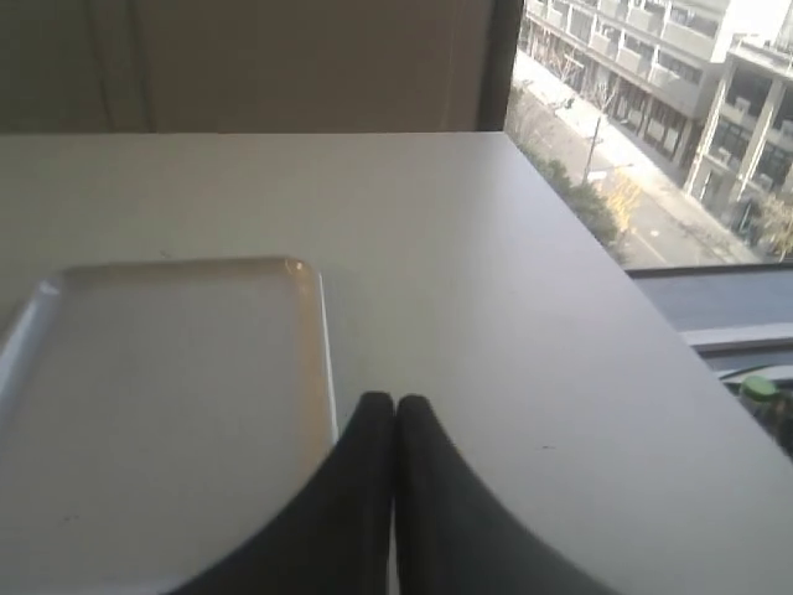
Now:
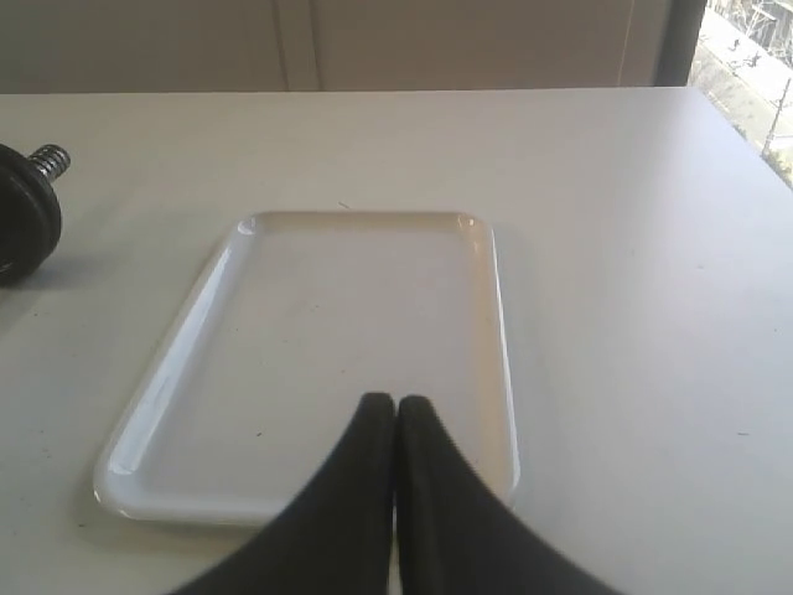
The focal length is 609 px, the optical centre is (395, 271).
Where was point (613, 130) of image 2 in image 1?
[437, 172]
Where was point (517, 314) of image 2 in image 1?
[343, 357]
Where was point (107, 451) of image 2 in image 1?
out of view
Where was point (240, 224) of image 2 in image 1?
[44, 284]
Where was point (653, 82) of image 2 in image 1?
[475, 126]
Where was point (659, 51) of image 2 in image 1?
[479, 97]
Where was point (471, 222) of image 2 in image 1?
[299, 266]
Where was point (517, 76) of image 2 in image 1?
[352, 119]
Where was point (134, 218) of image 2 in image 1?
out of view
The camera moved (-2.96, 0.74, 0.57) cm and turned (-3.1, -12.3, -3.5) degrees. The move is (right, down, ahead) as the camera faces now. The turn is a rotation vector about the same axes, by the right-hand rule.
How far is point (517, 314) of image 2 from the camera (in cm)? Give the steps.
Match in image 1: (343, 357)
Lens distortion: small
With the camera's turn undone = (343, 357) rotated by (3.1, 12.3, 3.5) degrees = (470, 324)
Disparity in x = 470 − 517 = -47 px
Pixels from centre = 470 − 395 = 75 px
Depth = (focal length × move right − pixels from centre × move ahead) / disparity = (609 × (-2.96) − 75 × 0.57) / (-47) = (-1802.64 − 42.75) / (-47) = -1845.39 / (-47) = 39.3 cm
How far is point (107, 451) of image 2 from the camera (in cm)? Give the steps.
Match in image 1: out of view, so can't triangulate
Depth ≈ 30.6 cm
